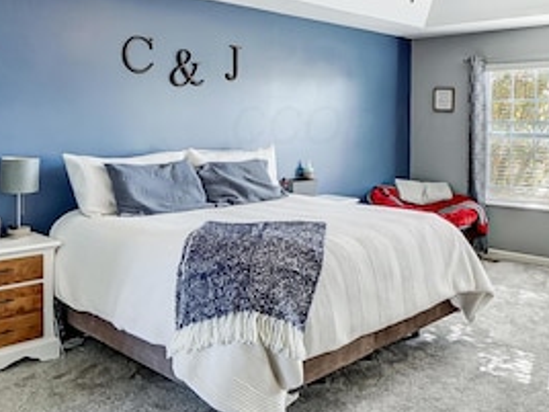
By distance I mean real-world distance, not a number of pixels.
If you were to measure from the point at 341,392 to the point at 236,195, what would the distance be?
180 centimetres

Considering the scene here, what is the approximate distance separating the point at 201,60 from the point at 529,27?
323 cm

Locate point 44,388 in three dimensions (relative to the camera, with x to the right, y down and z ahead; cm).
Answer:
(-116, 91, 350)

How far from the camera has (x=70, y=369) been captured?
3.72 metres

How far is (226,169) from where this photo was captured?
4.71 meters

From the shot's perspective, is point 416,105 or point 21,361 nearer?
point 21,361

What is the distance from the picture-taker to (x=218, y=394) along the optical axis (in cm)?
276

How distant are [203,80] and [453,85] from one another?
2.91 m

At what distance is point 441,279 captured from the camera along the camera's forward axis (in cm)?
361

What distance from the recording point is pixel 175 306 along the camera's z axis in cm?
301

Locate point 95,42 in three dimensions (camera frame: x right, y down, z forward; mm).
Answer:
(-1250, -1186, 4383)

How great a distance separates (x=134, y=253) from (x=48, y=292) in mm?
770

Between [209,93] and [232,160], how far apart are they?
2.08 feet

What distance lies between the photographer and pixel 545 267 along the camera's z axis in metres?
5.65

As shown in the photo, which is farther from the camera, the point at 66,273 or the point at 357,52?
the point at 357,52

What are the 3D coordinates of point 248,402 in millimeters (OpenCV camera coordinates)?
(-85, 809, 2714)

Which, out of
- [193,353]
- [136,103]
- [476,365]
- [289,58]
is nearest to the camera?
[193,353]

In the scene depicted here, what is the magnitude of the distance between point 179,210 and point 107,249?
2.33 ft

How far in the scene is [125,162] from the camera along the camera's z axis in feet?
14.1

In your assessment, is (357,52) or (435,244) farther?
(357,52)

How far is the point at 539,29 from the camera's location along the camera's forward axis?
549cm

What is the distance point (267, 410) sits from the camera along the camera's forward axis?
2.71 meters

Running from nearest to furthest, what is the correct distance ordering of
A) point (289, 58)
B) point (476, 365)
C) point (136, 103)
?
1. point (476, 365)
2. point (136, 103)
3. point (289, 58)
